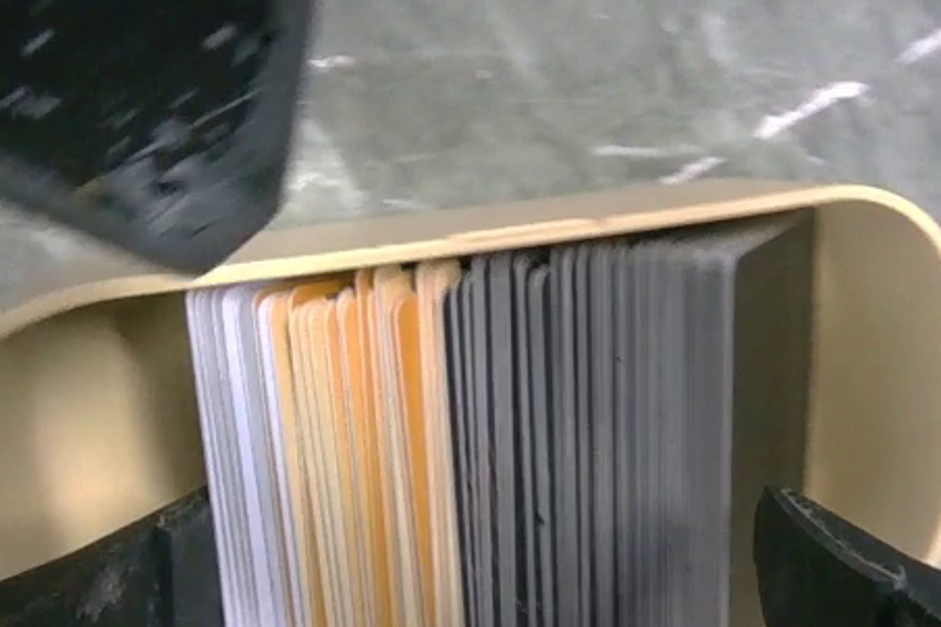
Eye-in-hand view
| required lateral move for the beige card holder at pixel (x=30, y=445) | left |
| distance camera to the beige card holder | 0.15 meters |
